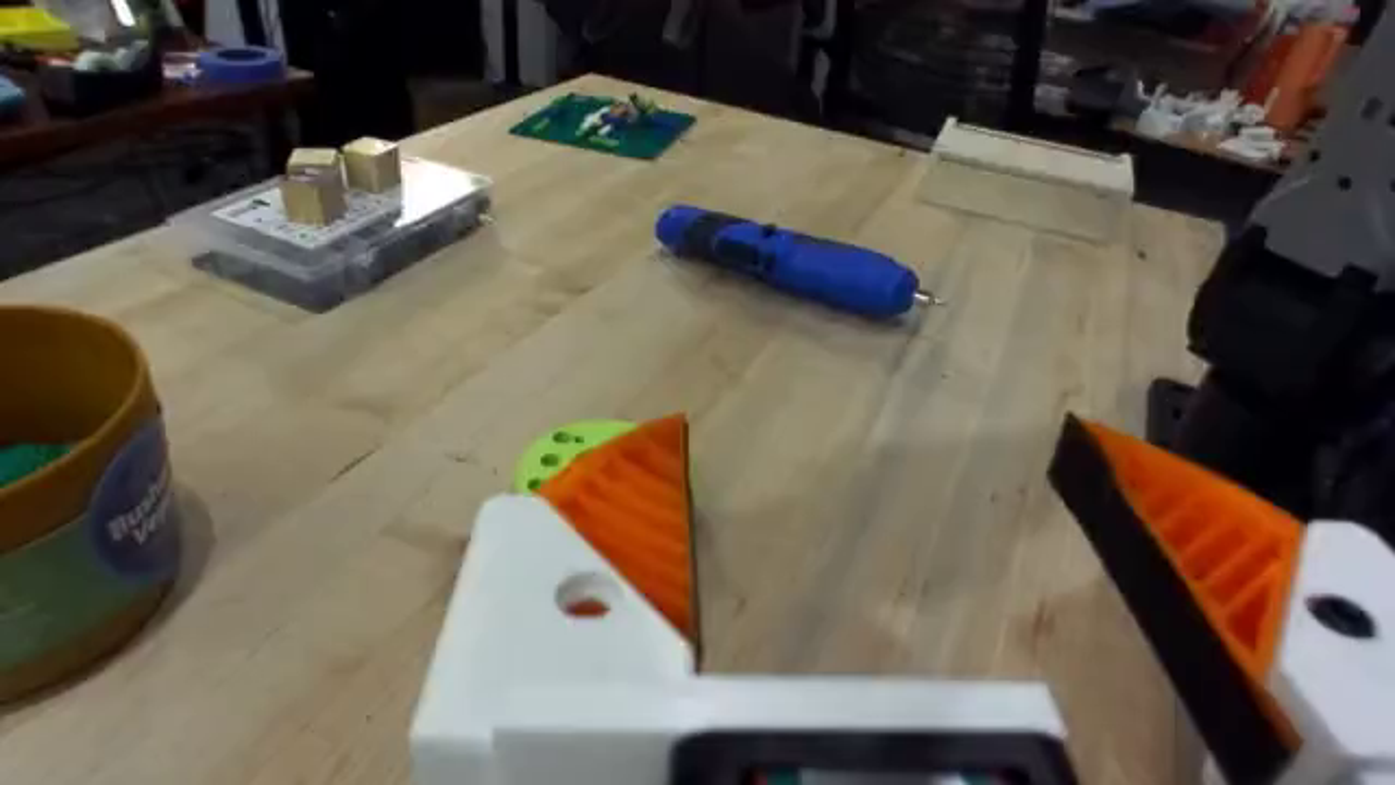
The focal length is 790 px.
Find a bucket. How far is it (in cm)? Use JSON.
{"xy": [66, 524], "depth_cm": 26.2}
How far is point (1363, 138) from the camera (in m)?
0.307
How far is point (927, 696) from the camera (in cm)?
8.8
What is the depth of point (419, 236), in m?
0.587
